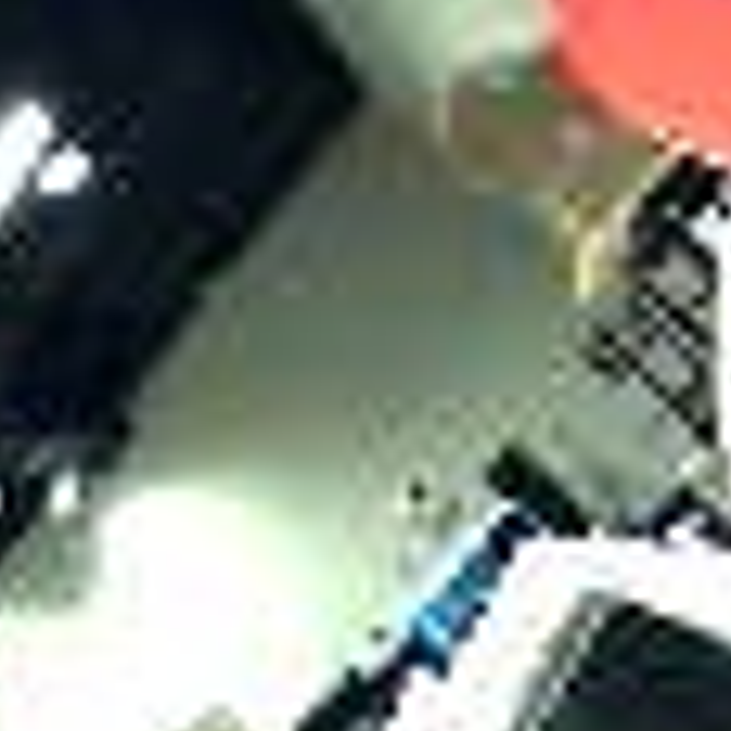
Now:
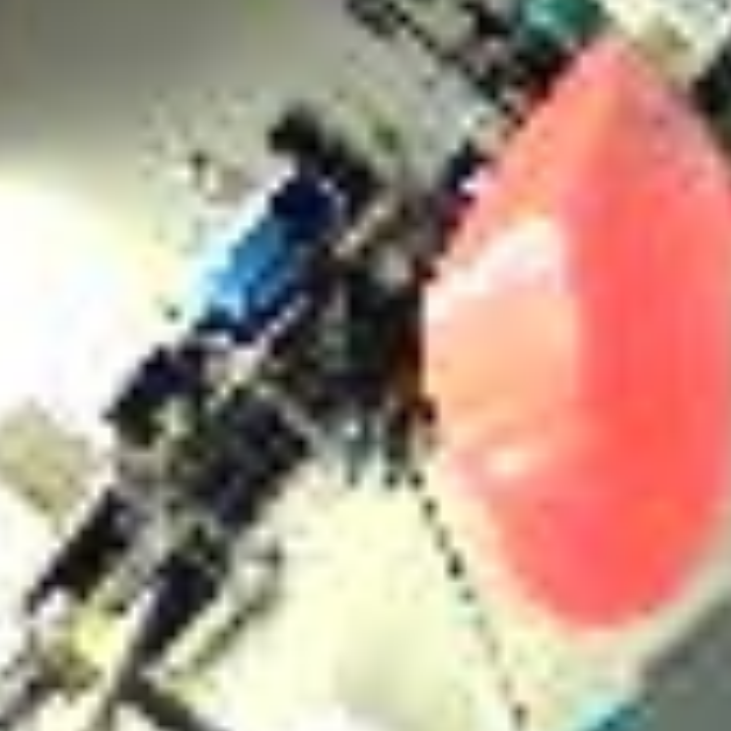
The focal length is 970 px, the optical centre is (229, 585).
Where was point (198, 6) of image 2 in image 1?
[422, 342]
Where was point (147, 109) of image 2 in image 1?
[367, 437]
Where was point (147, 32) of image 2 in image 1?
[371, 363]
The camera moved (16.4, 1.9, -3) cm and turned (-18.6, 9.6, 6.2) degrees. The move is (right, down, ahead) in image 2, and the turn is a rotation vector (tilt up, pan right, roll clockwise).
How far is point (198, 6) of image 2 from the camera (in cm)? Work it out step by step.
Match in image 1: (422, 342)
Lens distortion: too large to triangulate
Depth by eye ~ 510.8 cm
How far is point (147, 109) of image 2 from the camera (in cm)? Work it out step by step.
Match in image 1: (367, 437)
Lens distortion: too large to triangulate
Depth by eye ~ 537.2 cm
